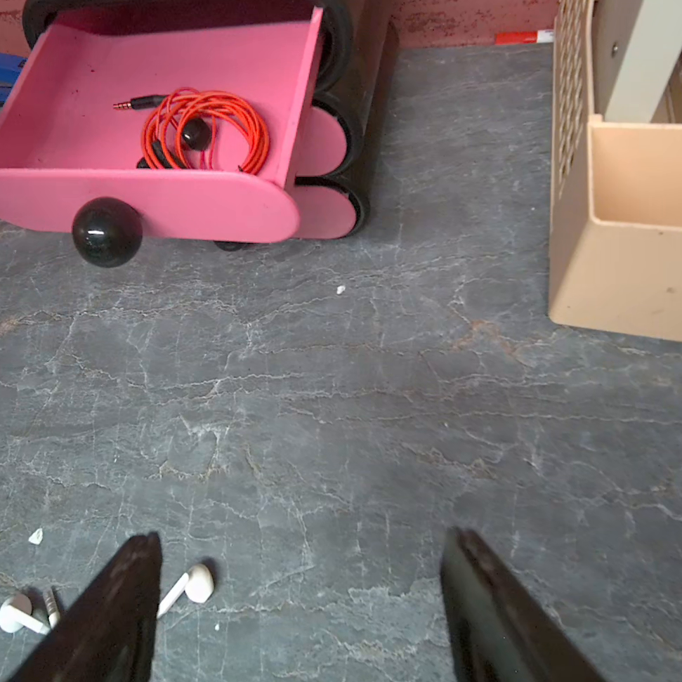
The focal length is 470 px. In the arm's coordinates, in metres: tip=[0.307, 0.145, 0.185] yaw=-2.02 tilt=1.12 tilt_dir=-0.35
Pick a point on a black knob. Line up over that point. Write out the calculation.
Black knob: pixel (109, 232)
Going straight down, the gripper lands at: (372, 629)
Error right in the image: about -0.090 m
Error up in the image: about 0.127 m
Image right, in the arm's axes = (cos(yaw), sin(yaw)) = (cos(-2.02), sin(-2.02)) = (-0.434, -0.901)
Image up, in the arm's axes = (-sin(yaw), cos(yaw)) = (0.901, -0.434)
Move = error right * image right + error up * image up = -0.090 * (-0.434, -0.901) + 0.127 * (0.901, -0.434) = (0.153, 0.026) m
New position = tip + move = (0.307, 0.145) + (0.153, 0.026) = (0.460, 0.171) m
Distance to move = sqrt(0.153^2 + 0.026^2) = 0.155 m
Lined up to begin with (within 0.02 m)? 0.155 >= 0.02, so no
